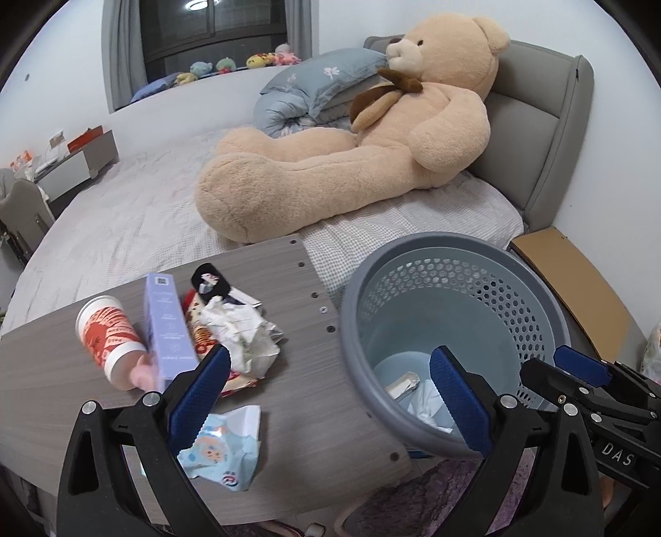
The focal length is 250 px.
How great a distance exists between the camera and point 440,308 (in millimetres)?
376

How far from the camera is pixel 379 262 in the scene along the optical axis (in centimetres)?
27.7

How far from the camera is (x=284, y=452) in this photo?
0.161 metres

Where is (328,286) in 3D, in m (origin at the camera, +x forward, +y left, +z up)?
(0.456, 0.005, -0.017)

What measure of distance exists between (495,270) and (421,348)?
22.0cm

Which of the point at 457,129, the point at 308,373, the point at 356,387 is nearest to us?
the point at 356,387

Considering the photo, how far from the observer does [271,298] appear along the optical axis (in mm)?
270

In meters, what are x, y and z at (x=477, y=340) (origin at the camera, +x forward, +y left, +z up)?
(0.347, -0.234, -0.101)

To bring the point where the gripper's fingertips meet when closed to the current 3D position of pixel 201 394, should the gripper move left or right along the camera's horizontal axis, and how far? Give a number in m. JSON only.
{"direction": "left", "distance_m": 0.048}

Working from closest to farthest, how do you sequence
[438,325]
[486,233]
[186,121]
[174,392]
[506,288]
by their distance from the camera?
[174,392] < [506,288] < [438,325] < [486,233] < [186,121]

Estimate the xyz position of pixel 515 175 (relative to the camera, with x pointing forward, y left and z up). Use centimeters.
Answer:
(63.1, -61.6, 33.7)

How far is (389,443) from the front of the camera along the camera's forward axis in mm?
165

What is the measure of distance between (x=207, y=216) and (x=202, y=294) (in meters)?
0.211

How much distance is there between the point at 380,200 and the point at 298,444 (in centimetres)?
53.4

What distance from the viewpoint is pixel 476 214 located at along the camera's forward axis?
599 millimetres

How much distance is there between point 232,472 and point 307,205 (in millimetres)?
443

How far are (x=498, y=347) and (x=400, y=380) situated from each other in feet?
0.565

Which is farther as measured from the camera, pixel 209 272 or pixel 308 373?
pixel 209 272

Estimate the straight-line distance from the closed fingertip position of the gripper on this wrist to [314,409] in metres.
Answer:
0.095

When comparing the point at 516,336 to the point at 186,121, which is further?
the point at 186,121

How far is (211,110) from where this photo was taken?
1.244 metres

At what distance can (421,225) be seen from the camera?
0.559 meters

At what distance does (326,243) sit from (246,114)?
1427 millimetres

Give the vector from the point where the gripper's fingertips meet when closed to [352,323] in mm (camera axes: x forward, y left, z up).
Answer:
(87, -18, -6)

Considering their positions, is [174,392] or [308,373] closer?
[174,392]

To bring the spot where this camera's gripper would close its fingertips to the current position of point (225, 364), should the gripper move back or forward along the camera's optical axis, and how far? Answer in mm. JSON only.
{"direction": "back", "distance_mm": 29}

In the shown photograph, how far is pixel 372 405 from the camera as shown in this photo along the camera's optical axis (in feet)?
0.564
